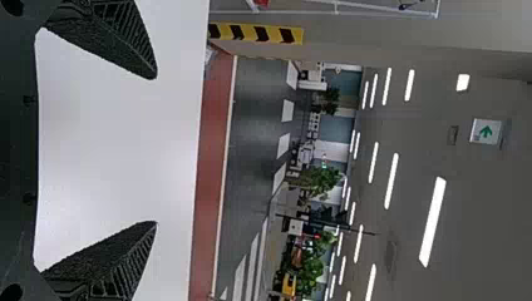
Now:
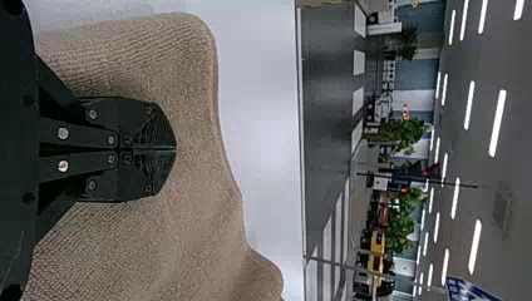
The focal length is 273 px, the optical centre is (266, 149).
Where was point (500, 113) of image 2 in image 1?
[393, 172]
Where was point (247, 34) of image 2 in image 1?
[149, 107]
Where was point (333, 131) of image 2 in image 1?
[256, 170]
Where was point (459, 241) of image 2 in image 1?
[359, 284]
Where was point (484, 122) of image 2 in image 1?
[383, 178]
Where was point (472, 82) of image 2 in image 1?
[376, 142]
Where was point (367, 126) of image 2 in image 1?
[289, 169]
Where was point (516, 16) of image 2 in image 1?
[406, 99]
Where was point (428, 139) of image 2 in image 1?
[341, 188]
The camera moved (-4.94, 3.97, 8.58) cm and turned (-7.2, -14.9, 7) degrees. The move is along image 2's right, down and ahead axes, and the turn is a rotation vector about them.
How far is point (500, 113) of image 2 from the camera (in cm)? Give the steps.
Same point in image 1: (393, 172)
Lens distortion: small
With the camera's turn undone = (393, 172) rotated by (7.2, 14.9, -7) degrees = (494, 115)
Shift in x = 494 - 500 = -6 px, too small to triangulate
Estimated depth: about 496.4 cm
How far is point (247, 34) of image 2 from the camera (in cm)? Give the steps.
Same point in image 1: (149, 107)
Lens distortion: small
With the camera's turn undone = (149, 107) rotated by (7.2, 14.9, -7) degrees = (218, 85)
Shift in y = 85 - 34 = 51 px
Pixels from centre = 85 - 149 = -64 px
Depth = (focal length * move down - pixels from centre * move ahead) / shift = (273 * 3.97 - (-64) * 8.58) / 51 = (1083.81 - (-549.12)) / 51 = 1632.93 / 51 = 32.0 cm
